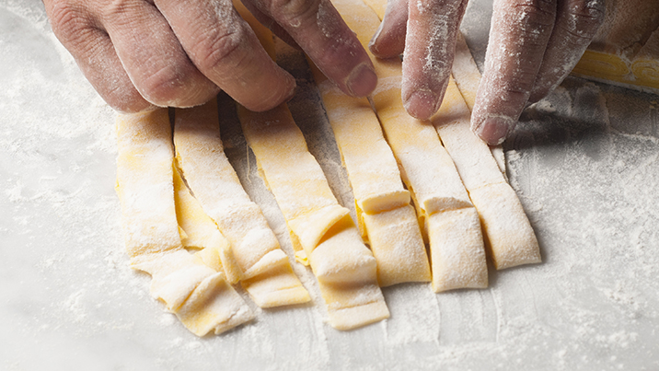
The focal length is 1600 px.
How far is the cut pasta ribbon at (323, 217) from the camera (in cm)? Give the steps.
Opposite edges: (265, 111), (368, 324)
Actual span ≈ 8.7 cm
Span in the image = √((368 - 265)² + (324 - 111)²) = 237 px
Distance from the camera = focal length × actual span / span in the image = 1600 × 8.7 / 237 = 58.7 cm
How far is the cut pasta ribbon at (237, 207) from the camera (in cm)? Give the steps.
Opposite edges: (184, 108), (280, 305)
Actual span ≈ 8.2 cm
Span in the image = √((280 - 184)² + (305 - 108)²) = 219 px
Distance from the camera = focal length × actual span / span in the image = 1600 × 8.2 / 219 = 59.9 cm
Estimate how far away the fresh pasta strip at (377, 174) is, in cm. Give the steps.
Opposite edges: (311, 62), (380, 286)
Actual span ≈ 8.7 cm
Span in the image = √((380 - 311)² + (286 - 62)²) = 234 px
Distance from the camera = focal length × actual span / span in the image = 1600 × 8.7 / 234 = 59.5 cm
